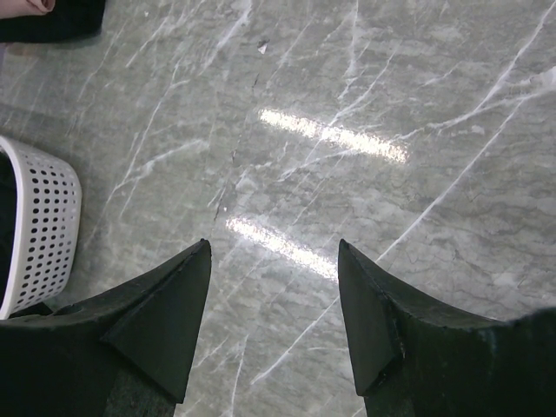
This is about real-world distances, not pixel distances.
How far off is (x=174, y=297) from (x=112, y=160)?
38.6 centimetres

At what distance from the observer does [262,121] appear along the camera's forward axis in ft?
1.066

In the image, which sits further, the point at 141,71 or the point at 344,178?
the point at 141,71

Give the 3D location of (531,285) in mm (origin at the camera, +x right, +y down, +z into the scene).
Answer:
(166, 53, 228)

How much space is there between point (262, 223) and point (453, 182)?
16.8cm

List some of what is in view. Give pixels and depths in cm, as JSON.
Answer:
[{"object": "bare marble table", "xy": [287, 130], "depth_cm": 31.3}]

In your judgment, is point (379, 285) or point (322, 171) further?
point (322, 171)

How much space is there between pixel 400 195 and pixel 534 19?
14.5cm

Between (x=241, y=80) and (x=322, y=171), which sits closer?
(x=322, y=171)

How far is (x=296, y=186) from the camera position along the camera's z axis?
0.309 m

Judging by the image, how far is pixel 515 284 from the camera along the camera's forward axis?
0.232 meters

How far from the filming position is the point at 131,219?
0.413 m

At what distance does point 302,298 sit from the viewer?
0.307 m

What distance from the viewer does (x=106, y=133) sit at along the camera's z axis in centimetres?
43.4

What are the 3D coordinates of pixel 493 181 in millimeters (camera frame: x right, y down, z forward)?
(146, -18, 237)

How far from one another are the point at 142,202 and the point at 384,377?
38.2 cm

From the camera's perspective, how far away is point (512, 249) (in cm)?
23.2

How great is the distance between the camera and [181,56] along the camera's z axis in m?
0.373
